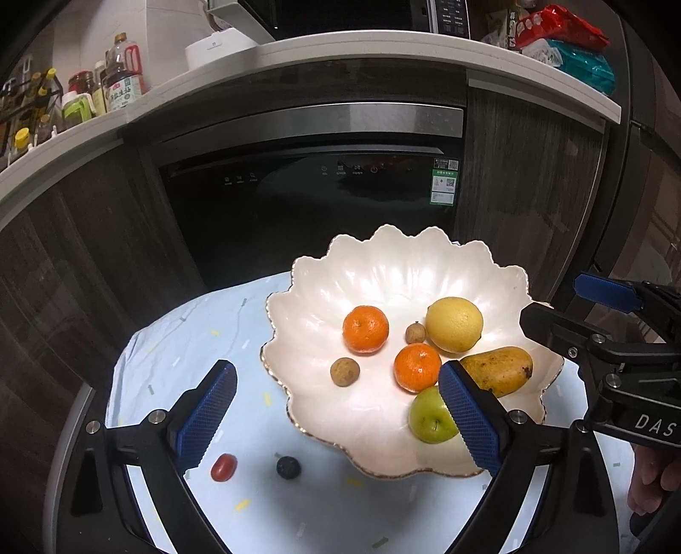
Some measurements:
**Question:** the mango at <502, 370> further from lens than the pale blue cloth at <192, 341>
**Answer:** no

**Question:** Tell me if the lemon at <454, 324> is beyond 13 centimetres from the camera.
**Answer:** yes

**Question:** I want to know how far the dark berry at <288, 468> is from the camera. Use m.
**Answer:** Its depth is about 0.179 metres.

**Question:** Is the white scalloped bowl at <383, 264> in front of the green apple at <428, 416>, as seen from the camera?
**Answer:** no

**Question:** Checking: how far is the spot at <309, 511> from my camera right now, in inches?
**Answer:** Around 6.2 inches.

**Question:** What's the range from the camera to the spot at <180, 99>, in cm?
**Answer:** It's about 30.9 centimetres away.

